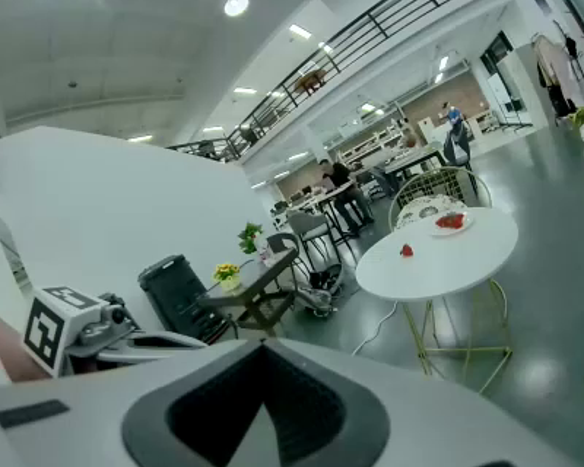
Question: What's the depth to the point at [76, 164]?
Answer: 2.06 metres

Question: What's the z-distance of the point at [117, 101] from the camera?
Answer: 4.10 metres

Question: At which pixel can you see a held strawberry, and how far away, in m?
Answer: I'd need a view that shows the held strawberry, and this one doesn't.

